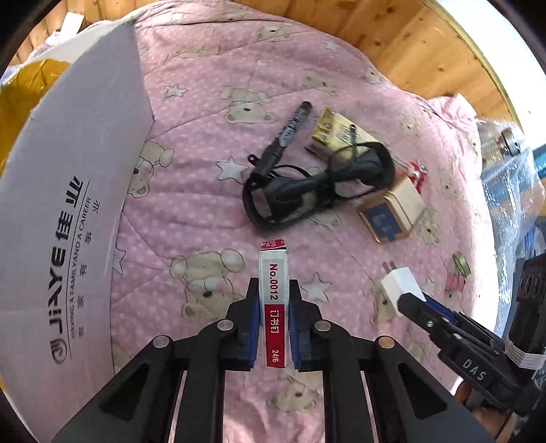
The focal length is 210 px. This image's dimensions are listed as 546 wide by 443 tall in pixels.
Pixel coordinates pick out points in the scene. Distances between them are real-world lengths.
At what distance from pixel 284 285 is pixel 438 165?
36.7 cm

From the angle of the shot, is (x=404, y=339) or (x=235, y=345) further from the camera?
(x=404, y=339)

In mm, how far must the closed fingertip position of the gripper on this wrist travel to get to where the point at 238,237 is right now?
55

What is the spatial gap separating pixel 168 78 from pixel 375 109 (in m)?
0.29

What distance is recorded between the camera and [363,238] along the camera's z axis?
0.656 ft

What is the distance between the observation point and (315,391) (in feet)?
0.51

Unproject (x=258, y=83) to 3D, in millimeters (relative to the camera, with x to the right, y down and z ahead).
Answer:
(-17, -177, 206)

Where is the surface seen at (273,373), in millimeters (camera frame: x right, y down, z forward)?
(0, 124, 150)

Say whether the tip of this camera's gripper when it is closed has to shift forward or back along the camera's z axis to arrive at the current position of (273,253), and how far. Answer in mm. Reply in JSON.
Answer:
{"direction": "back", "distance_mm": 33}

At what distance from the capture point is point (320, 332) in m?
0.07

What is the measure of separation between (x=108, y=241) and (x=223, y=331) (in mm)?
125

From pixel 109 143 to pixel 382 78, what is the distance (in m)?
0.41

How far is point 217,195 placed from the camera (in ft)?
0.55

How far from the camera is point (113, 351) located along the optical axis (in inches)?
4.62

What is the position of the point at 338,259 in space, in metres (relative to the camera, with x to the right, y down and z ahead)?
(0.061, 0.027, 0.187)

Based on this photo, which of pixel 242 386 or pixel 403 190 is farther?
pixel 403 190

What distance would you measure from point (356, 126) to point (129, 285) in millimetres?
268

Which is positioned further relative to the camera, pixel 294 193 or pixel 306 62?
pixel 306 62

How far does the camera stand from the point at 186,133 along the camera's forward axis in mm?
173

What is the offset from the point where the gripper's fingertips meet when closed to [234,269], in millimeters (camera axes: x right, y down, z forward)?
(-30, -4, 31)

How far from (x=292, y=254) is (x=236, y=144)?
4.44 inches

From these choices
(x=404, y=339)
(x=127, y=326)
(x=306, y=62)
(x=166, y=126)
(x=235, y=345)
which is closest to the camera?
(x=235, y=345)

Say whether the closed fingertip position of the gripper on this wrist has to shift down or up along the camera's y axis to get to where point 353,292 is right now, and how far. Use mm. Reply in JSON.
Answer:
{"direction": "down", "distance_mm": 24}

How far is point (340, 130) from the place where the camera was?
192mm

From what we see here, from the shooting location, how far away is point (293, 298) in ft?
0.32

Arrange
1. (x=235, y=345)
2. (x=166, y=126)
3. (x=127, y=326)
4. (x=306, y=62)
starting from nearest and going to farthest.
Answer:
(x=235, y=345)
(x=127, y=326)
(x=166, y=126)
(x=306, y=62)

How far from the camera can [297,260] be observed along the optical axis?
177 millimetres
